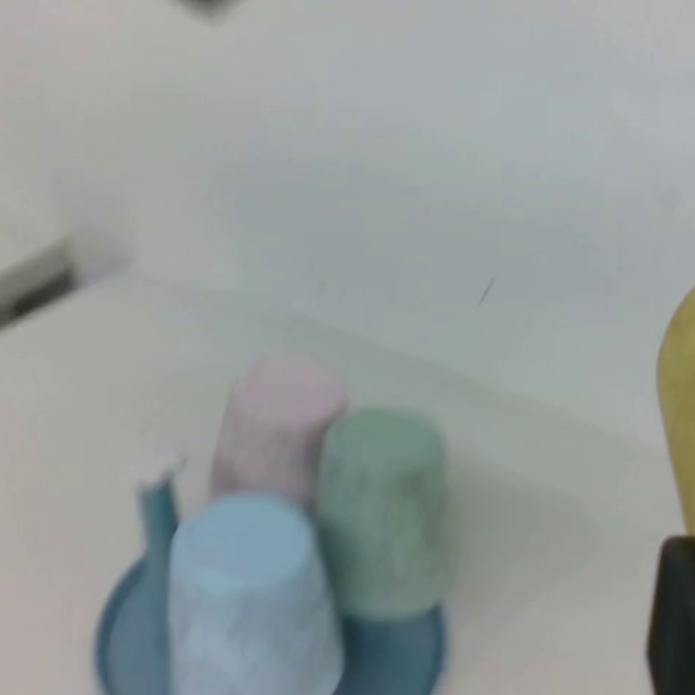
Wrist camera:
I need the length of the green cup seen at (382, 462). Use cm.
10.8

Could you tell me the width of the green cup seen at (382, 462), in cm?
6.3

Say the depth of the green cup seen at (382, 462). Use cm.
39.9

